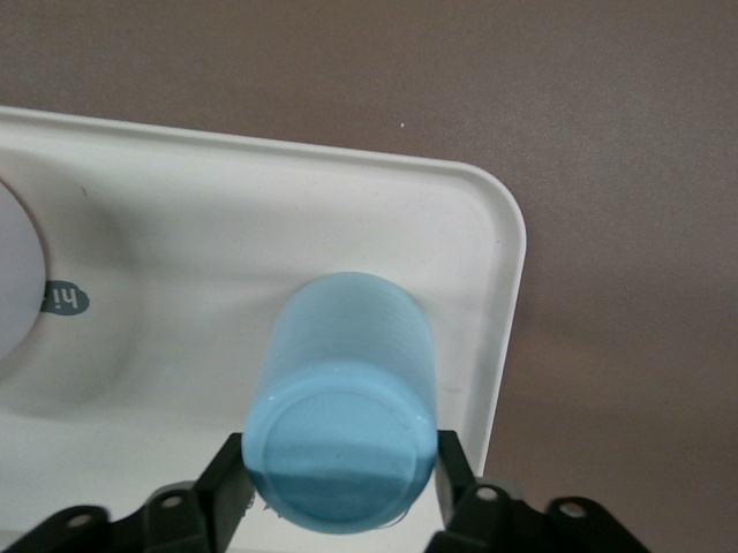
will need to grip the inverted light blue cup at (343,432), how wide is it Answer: around 56 mm
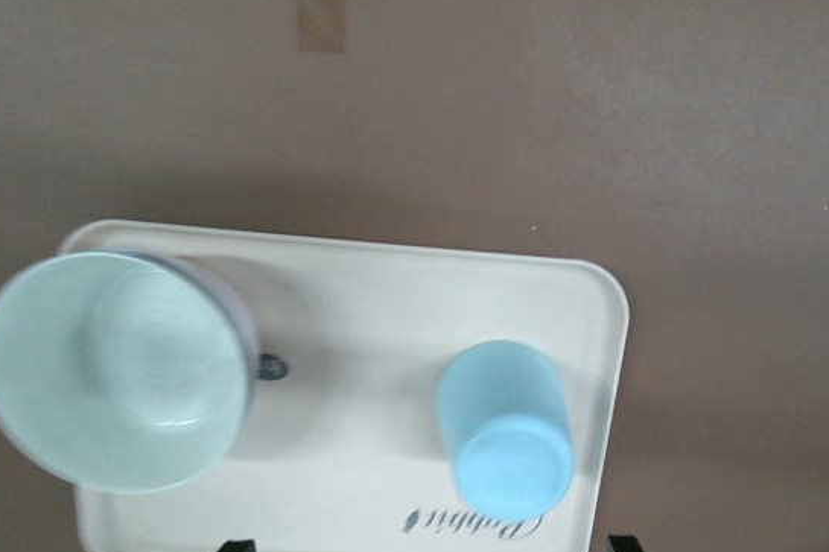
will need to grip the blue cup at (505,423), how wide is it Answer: around 60 mm
